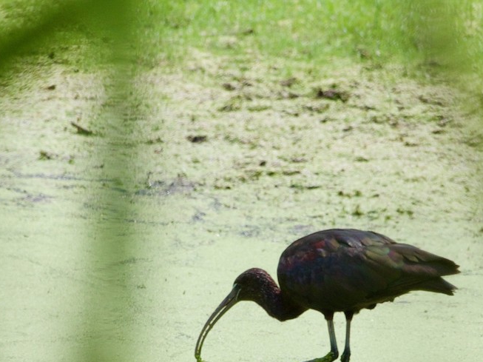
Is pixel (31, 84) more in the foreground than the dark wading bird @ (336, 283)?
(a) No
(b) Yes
b
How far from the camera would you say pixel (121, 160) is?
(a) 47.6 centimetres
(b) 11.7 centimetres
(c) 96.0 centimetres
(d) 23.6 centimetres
c
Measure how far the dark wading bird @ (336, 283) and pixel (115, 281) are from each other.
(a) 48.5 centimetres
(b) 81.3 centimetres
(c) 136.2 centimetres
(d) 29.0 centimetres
c
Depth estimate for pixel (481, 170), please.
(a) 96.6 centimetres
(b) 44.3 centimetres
a
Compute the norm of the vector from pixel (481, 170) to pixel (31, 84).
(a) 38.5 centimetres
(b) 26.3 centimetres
b
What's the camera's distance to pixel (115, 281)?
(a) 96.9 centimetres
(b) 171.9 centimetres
a
